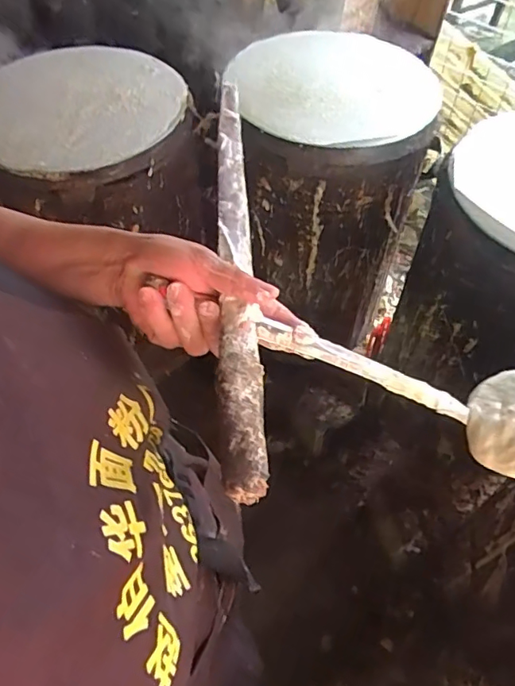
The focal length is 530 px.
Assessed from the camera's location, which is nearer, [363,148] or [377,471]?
[363,148]

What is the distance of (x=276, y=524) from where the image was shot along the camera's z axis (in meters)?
1.359

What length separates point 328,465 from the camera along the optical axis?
4.718 ft

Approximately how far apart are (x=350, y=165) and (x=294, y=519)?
903mm

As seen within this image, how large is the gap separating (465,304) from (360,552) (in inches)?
29.23

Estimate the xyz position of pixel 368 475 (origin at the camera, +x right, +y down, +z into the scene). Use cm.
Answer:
(29.9, 35.9, 143.0)

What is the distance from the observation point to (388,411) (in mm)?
1170

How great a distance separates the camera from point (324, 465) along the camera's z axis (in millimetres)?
1434

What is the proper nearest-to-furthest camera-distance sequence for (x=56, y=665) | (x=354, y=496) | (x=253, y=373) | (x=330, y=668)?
(x=56, y=665) < (x=253, y=373) < (x=330, y=668) < (x=354, y=496)

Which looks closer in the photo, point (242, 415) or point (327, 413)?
point (242, 415)

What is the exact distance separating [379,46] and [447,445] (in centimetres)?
78.9

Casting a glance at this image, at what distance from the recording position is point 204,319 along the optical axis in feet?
1.182

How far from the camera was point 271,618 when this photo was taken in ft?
4.081

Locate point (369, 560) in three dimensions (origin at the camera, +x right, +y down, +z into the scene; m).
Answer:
(0.272, 0.527, 1.281)

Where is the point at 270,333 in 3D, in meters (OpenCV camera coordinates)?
(0.009, -0.007, 0.378)

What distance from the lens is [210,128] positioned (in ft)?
3.345

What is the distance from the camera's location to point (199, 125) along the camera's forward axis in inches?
40.66

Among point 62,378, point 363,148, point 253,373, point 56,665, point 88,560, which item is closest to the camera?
point 56,665

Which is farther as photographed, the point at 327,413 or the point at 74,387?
the point at 327,413

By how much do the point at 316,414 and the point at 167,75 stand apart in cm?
83.4

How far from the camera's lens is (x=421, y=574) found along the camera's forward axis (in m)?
1.231

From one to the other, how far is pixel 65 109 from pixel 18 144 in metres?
0.107

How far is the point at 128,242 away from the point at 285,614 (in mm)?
1135
